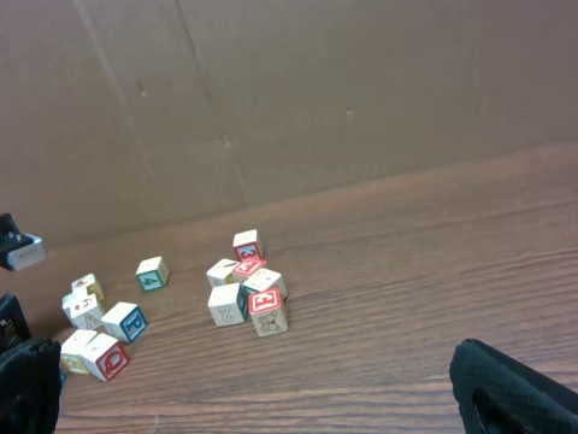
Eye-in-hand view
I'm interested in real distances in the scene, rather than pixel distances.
1. How far is it from point (200, 174) over to point (384, 250)?
332 millimetres.
2. If you measured straight from point (154, 322) to point (515, 168) with a ruler, what would you get?
498 millimetres.
3. depth from camera for point (136, 113)
595 millimetres.
4. Say whether point (200, 174) is located less than 300 millimetres from the camera that shot this. Write 1 for yes and 0 for no.
0
5. How far do you reckon point (482, 220) is from point (136, 113)?
504 millimetres.
6. Checking: how far is point (515, 168) from my camera right now?
533 millimetres.
7. depth check: point (482, 220) beyond point (316, 397)? Write 1 for yes and 0 for no.
1
